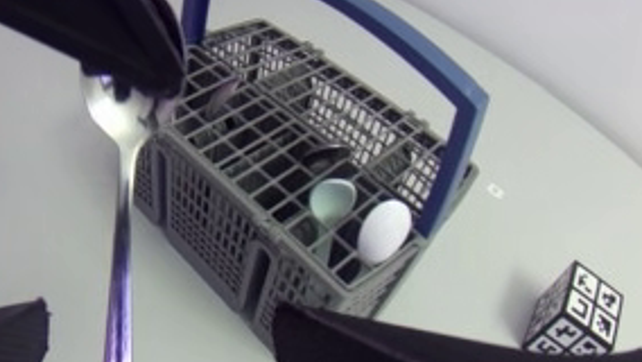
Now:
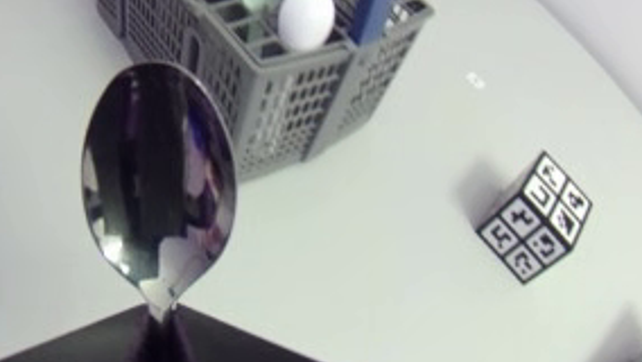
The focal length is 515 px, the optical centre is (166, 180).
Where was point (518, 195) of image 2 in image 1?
[561, 314]
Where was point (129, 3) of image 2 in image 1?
[172, 199]
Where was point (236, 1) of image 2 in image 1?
[306, 214]
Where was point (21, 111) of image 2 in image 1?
[74, 323]
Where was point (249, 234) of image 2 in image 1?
out of view
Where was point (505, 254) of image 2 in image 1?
out of view
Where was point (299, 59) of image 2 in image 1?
[380, 271]
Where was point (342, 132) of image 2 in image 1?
[394, 290]
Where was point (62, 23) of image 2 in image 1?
[91, 213]
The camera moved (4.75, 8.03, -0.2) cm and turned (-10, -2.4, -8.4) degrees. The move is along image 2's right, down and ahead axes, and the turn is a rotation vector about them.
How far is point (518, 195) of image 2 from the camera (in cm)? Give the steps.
Same point in image 1: (561, 314)
Lens distortion: too large to triangulate
Depth by eye ≈ 29.0 cm
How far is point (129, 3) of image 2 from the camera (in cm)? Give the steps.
Same point in image 1: (172, 199)
Lens distortion: too large to triangulate
Depth by eye ≈ 35.6 cm
